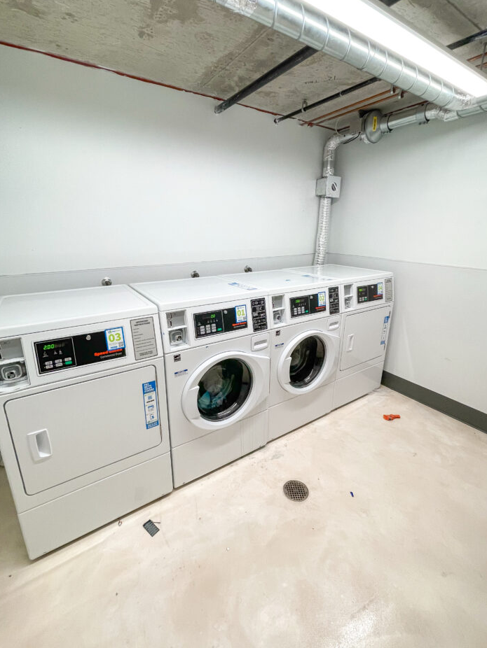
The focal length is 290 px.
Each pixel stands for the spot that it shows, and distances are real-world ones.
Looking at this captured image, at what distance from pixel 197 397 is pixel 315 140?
2716 millimetres

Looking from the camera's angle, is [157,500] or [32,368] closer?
[32,368]

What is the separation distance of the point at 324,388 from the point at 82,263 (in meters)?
2.06

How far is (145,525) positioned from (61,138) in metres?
2.32

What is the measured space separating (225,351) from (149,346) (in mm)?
448

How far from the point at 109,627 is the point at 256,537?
2.34 feet

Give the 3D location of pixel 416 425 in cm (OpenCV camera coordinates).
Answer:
(143, 84, 244)

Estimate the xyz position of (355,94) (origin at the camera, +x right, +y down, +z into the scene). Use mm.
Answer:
(850, -1756, 2114)

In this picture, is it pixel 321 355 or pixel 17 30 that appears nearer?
pixel 17 30

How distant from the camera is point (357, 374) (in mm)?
2631

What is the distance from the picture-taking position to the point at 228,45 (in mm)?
1517

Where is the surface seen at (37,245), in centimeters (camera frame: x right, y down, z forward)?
(-130, -50, 176)

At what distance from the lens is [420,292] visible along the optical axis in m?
2.56

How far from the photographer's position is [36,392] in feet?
3.96

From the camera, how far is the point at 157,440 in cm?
160

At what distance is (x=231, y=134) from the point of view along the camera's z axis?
228cm

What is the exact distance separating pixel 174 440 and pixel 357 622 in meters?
1.12

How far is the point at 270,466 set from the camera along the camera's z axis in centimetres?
201

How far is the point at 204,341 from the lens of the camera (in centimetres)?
160

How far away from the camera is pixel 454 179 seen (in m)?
2.23

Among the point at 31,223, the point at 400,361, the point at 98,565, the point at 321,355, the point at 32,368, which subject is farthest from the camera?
the point at 400,361

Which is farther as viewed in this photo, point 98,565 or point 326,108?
point 326,108

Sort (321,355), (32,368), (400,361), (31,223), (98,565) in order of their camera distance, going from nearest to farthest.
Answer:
(32,368) → (98,565) → (31,223) → (321,355) → (400,361)
